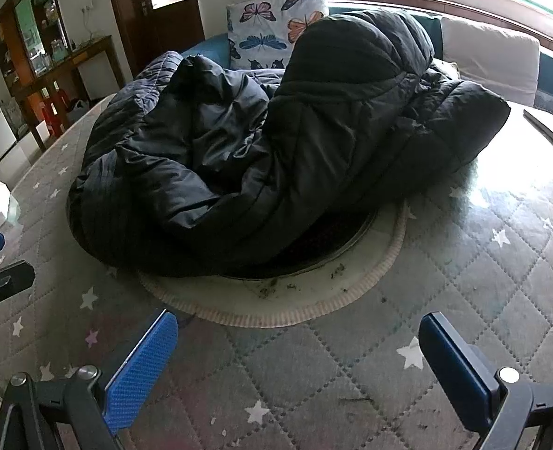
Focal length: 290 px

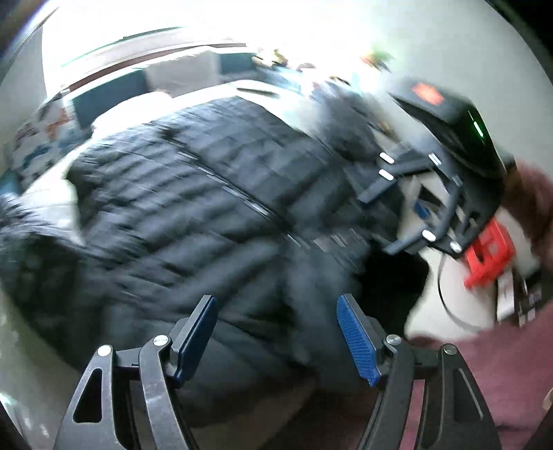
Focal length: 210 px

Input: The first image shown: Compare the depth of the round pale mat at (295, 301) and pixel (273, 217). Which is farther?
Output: the round pale mat at (295, 301)
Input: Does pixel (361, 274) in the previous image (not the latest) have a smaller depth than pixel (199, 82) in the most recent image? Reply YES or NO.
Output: YES
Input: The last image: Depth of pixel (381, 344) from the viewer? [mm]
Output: 67 mm
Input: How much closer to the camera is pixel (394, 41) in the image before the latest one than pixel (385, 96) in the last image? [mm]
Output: 983 mm
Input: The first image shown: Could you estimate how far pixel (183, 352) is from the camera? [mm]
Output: 189 mm
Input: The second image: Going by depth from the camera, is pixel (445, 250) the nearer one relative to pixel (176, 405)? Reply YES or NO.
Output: NO
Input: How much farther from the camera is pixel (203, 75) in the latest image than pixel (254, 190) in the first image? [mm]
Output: 1097 mm
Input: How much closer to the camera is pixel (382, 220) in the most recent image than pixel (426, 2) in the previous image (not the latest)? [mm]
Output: 950 mm
